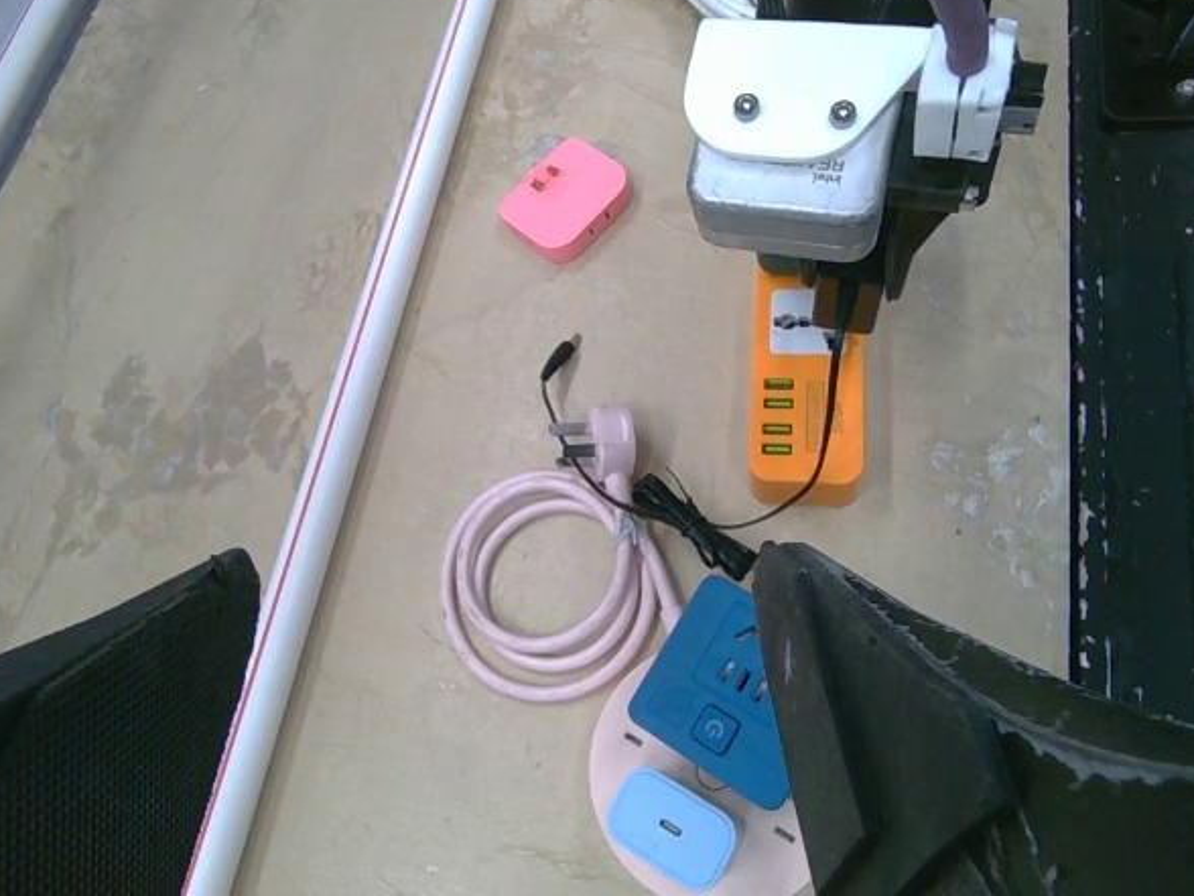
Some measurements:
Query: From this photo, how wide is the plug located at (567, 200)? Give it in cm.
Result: 6.8 centimeters
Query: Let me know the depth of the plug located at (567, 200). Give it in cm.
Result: 48.2 centimeters
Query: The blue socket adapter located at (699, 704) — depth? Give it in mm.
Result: 293 millimeters
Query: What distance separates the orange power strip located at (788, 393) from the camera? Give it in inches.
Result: 15.4 inches
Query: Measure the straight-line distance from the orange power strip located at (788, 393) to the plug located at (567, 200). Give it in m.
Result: 0.173 meters
